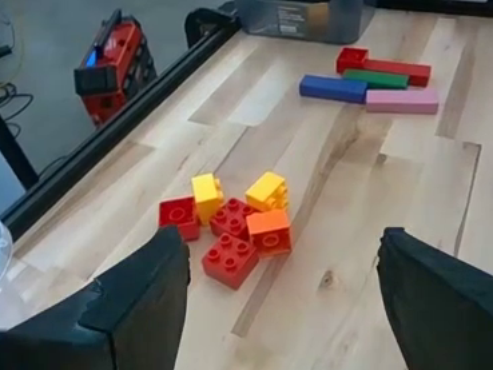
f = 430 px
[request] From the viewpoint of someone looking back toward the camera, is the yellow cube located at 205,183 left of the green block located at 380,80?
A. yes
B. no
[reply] B
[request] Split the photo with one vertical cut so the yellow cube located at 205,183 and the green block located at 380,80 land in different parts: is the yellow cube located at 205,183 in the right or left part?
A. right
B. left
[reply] B
